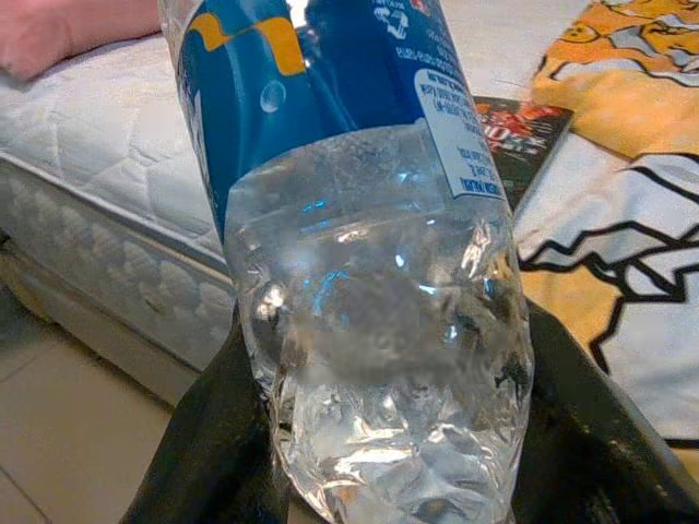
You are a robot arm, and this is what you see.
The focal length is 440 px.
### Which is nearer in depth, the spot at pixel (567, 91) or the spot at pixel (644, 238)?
the spot at pixel (644, 238)

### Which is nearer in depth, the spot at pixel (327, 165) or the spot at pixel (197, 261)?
the spot at pixel (327, 165)

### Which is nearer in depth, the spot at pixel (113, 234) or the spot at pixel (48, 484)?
the spot at pixel (113, 234)

